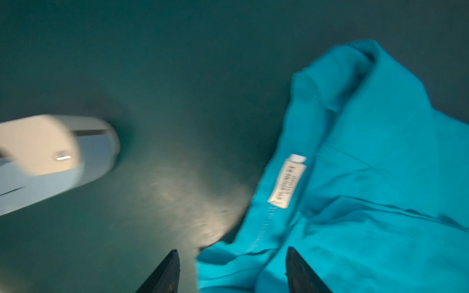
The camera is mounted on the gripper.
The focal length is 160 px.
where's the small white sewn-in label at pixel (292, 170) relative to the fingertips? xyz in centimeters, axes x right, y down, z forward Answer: (5.0, -3.7, 4.2)
